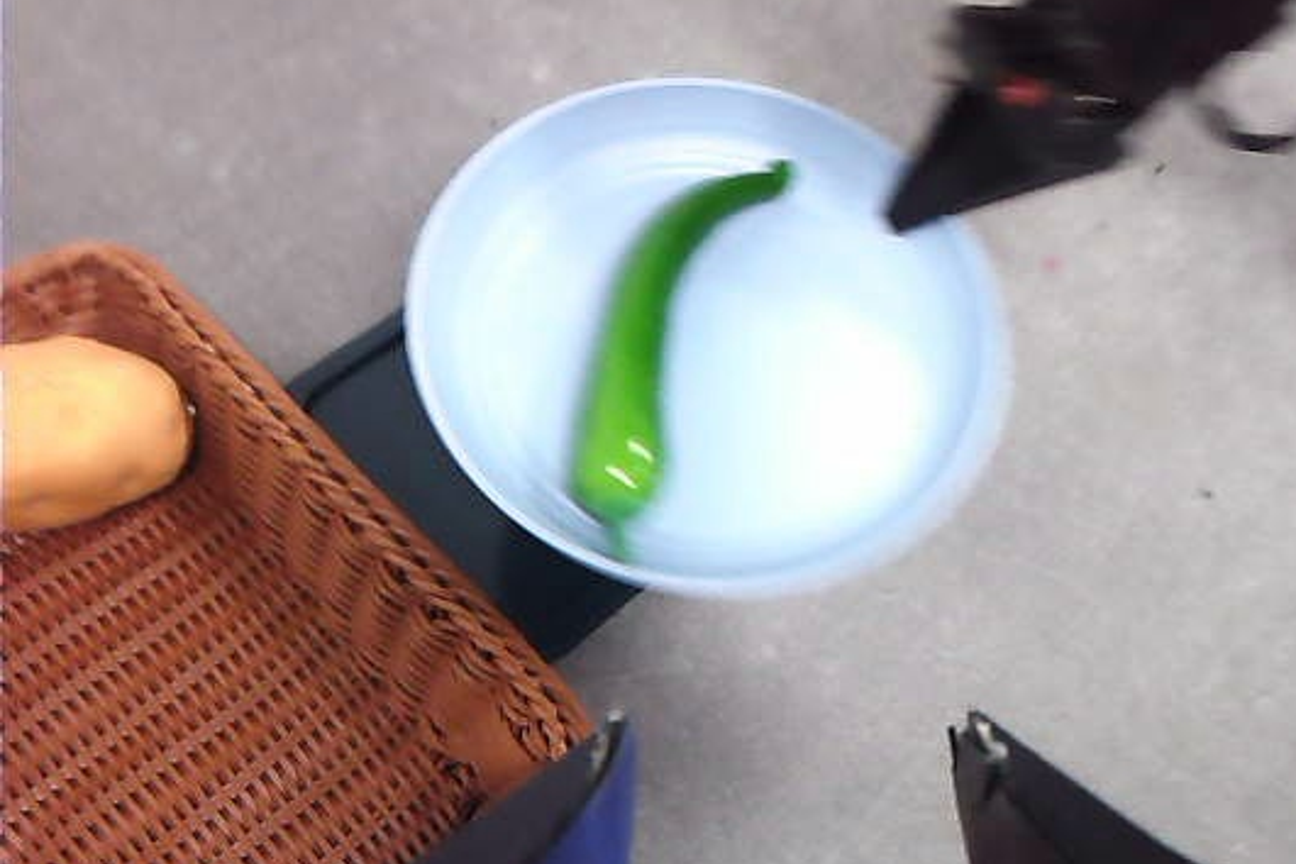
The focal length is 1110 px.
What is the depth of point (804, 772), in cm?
41.2
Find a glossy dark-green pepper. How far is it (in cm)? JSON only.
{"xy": [643, 357], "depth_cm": 33.3}
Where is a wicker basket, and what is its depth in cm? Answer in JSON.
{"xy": [223, 677], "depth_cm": 39.6}
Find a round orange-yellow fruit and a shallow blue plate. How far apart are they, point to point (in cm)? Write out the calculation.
Round orange-yellow fruit: at (86, 423), depth ≈ 38.1 cm
Shallow blue plate: at (828, 408), depth ≈ 34.9 cm
Offset in the image plane ≈ 25.3 cm
Depth offset = 38.1 − 34.9 = 3.2 cm
Straight-line distance = √(offset in the image plane² + depth offset²) = √(25.3² + 3.2²) = 25.5 cm
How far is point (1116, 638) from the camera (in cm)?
44.7
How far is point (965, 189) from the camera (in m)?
0.345
